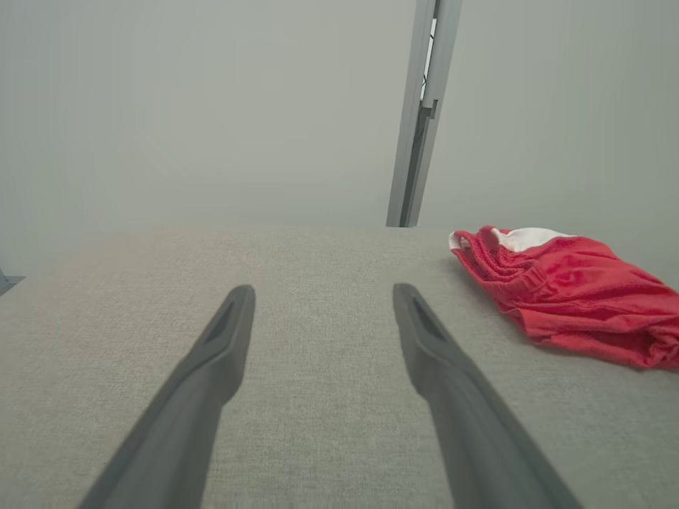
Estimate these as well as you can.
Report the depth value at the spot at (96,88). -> 62.6 centimetres.
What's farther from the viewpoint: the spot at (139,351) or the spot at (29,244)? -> The spot at (29,244).
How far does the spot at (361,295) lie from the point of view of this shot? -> 31.0 centimetres.
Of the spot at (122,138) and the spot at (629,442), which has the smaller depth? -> The spot at (629,442).
